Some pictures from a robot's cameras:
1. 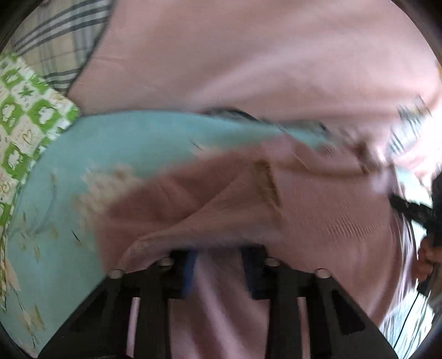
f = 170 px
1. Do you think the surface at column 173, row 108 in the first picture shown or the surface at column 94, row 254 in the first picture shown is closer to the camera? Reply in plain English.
Checking the surface at column 173, row 108 in the first picture shown against the surface at column 94, row 254 in the first picture shown, the one with less depth is the surface at column 94, row 254 in the first picture shown.
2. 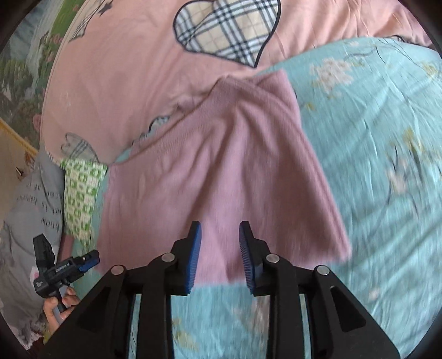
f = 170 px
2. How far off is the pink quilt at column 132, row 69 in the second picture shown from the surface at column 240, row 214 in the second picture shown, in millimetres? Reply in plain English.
The surface at column 240, row 214 in the second picture shown and the pink quilt at column 132, row 69 in the second picture shown sit about 316 mm from each other.
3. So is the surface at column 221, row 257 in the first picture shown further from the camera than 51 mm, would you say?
yes
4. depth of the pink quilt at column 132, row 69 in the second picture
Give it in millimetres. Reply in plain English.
Looking through the camera, the pink quilt at column 132, row 69 in the second picture is about 235 mm away.
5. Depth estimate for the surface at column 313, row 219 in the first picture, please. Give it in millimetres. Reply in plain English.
The distance between the camera and the surface at column 313, row 219 in the first picture comes out to 120 mm.
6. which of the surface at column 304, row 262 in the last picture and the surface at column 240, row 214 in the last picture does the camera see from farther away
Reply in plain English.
Of the surface at column 304, row 262 in the last picture and the surface at column 240, row 214 in the last picture, the one sitting further away is the surface at column 240, row 214 in the last picture.
